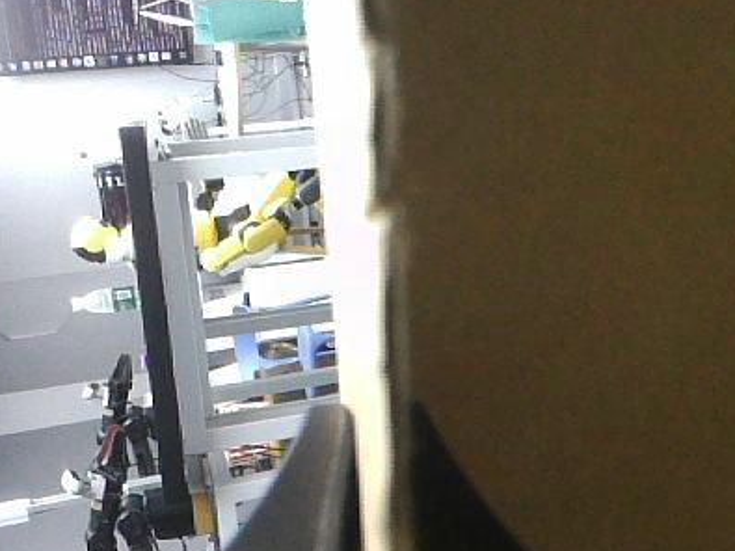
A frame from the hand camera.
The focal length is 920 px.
As far as I can tell, pixel (x=108, y=12) is 5.34 m from the camera.
As far as I can tell, pixel (x=246, y=456) is 2.43 m from the camera.
As far as I can tell, pixel (x=164, y=525) is 2.10 m from the camera.
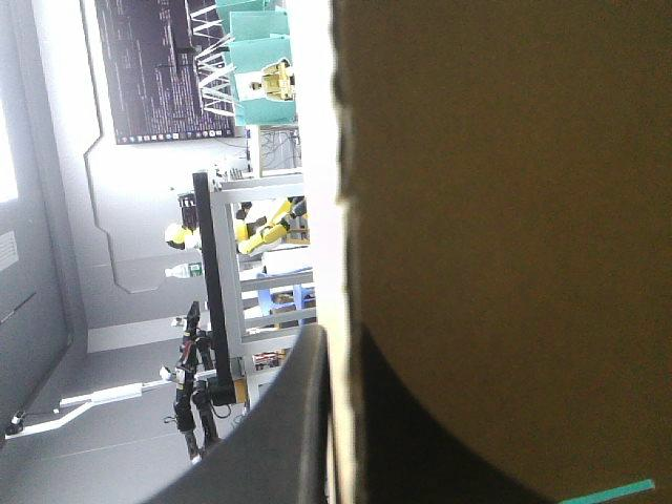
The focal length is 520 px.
As far as I can tell, pixel (x=261, y=363) is 2.39 m from the camera.
As far as I can tell, pixel (x=149, y=427) is 3.87 m from the camera.
As far as I can tell, pixel (x=39, y=30) is 4.95 m from the camera.
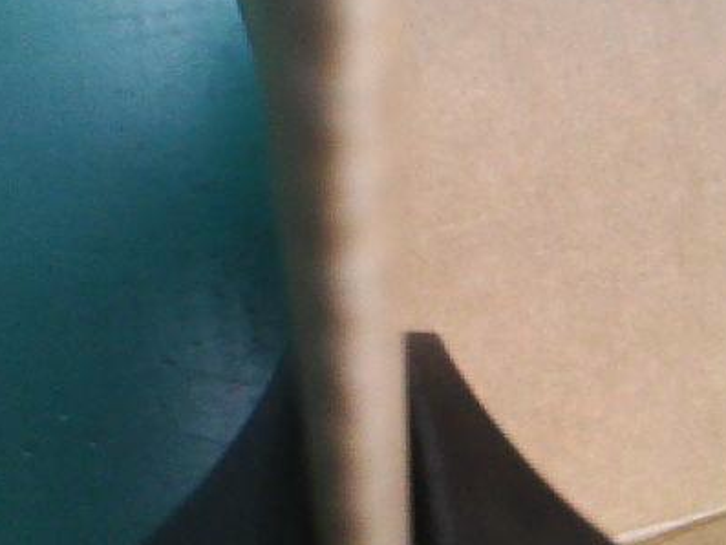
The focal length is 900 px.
As far as I can tell, pixel (x=234, y=432) is 0.27 m from the camera.
As far as I can tell, pixel (x=149, y=297) is 0.25 m from the camera.
As far as I can tell, pixel (x=202, y=370) is 0.26 m from the camera.
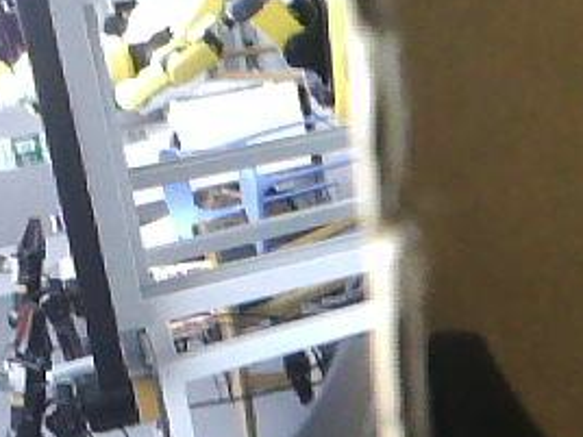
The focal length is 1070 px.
As far as I can tell, pixel (x=151, y=140) is 4.29 m from the camera.
As far as I can tell, pixel (x=296, y=16) is 3.73 m from the camera.
As far as I can tell, pixel (x=27, y=148) is 2.76 m from the camera.
